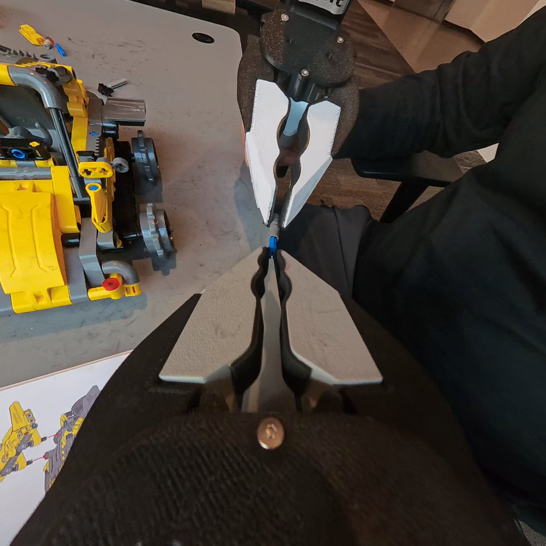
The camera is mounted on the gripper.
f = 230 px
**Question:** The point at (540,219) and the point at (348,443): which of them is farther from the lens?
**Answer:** The point at (540,219).

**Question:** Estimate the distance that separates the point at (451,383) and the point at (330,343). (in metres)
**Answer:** 0.208 meters.

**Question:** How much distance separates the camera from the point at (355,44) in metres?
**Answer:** 2.745 meters.

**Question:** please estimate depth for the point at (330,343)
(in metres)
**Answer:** 0.075 meters.

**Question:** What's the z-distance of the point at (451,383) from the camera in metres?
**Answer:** 0.206 meters.

